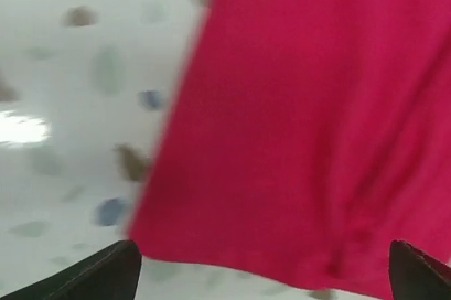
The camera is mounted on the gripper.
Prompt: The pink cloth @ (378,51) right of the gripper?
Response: yes

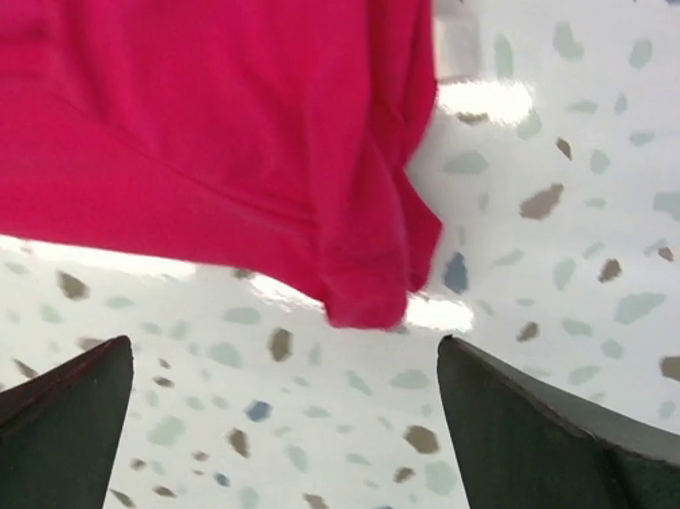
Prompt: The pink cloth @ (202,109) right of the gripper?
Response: no

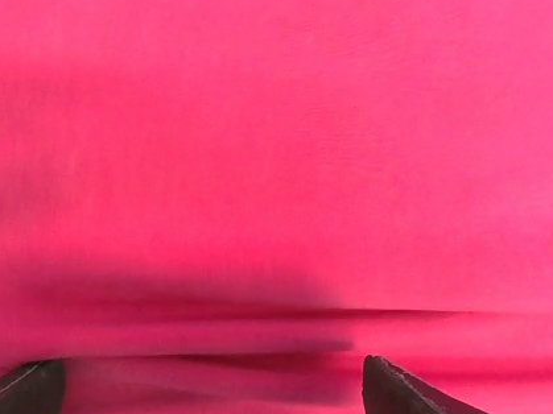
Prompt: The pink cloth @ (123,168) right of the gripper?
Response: no

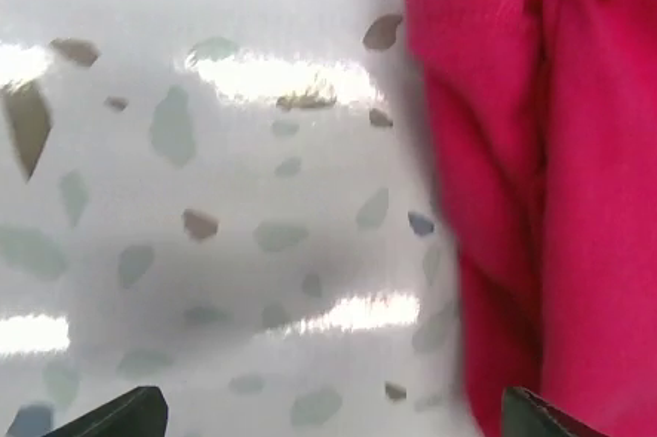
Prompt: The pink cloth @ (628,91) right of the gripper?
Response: yes

